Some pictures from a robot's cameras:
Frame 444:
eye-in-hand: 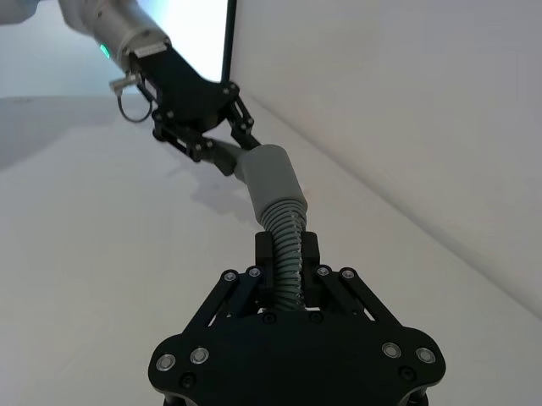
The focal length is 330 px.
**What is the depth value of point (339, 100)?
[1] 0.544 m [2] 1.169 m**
1

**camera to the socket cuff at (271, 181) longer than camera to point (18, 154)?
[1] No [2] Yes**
1

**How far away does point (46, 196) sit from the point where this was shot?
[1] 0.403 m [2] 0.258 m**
1

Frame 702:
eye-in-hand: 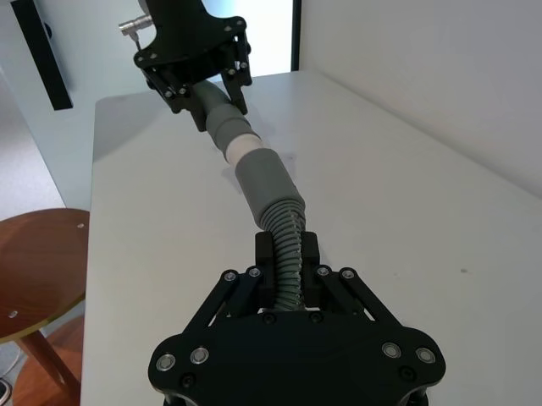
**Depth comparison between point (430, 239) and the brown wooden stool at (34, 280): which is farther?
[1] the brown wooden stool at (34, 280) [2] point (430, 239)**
1

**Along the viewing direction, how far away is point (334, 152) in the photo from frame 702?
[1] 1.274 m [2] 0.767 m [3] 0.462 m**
3

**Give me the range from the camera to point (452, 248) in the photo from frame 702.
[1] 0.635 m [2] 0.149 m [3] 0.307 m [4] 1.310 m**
3

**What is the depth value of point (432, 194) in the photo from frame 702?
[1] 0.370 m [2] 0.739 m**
1

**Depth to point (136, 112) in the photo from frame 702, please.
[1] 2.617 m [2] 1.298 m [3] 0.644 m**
3

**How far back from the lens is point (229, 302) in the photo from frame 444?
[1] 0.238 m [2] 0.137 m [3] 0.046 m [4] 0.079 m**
2

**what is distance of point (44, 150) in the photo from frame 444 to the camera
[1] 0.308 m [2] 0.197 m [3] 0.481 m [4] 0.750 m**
3

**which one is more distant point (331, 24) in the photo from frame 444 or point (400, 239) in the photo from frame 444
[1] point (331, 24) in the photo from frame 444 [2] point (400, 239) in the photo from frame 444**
1

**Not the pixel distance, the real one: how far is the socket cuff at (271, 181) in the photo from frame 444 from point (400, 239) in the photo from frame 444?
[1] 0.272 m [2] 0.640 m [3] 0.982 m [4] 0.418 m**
1

